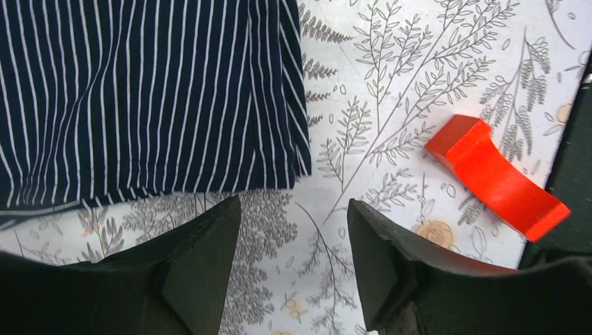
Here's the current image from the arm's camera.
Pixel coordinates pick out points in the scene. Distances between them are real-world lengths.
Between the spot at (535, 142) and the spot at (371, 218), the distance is 13 cm.
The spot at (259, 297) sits 20 cm from the camera.
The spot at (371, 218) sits 11 cm from the camera.
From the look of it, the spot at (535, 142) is 17 cm from the camera.
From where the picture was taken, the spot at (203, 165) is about 17 cm away.
